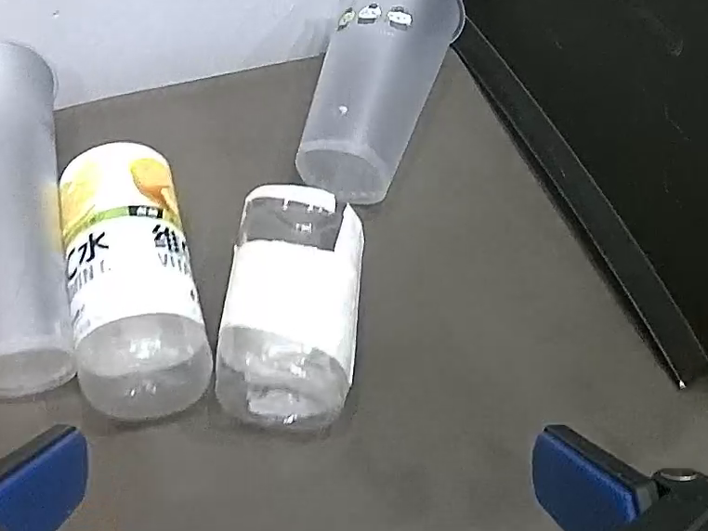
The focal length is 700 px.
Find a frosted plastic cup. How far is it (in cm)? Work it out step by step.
Location: (399, 21)
Edge pixels: (325, 56), (423, 101)
Size in pixels = √((423 − 325)² + (101 − 56)²) = 108 px
True size ≈ 6.0 cm
Depth = focal length × true size ÷ size in pixels = 700 × 6.0 ÷ 108 = 38.9 cm
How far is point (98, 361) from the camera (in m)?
0.274
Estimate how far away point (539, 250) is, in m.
0.379
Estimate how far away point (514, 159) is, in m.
0.420
